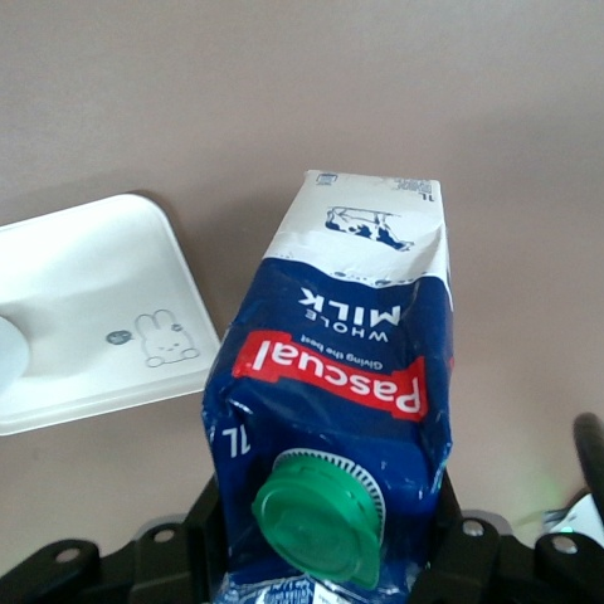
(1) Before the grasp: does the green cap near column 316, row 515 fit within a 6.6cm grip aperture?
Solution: Yes.
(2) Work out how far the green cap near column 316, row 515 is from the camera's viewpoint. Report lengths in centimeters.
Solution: 10.7cm.
